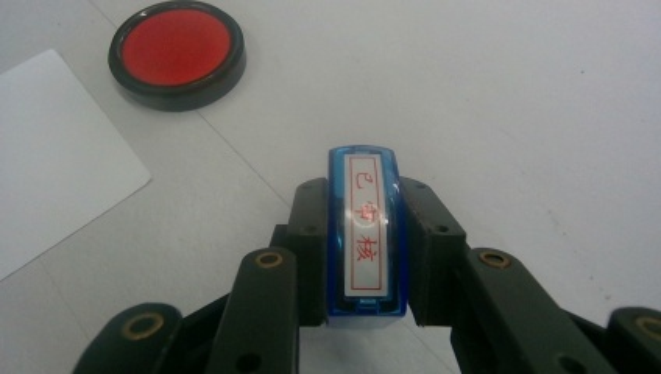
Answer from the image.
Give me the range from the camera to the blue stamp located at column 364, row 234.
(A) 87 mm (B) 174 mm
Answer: (A) 87 mm
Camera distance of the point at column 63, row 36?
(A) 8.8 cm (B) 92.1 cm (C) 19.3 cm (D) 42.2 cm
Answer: (C) 19.3 cm
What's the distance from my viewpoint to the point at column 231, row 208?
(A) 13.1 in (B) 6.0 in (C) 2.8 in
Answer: (B) 6.0 in
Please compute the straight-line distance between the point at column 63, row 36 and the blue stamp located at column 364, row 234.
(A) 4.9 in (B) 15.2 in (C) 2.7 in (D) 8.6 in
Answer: (D) 8.6 in
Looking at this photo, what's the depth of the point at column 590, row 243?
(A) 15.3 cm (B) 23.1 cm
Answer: (A) 15.3 cm
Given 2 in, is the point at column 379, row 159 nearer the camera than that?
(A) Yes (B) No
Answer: (B) No
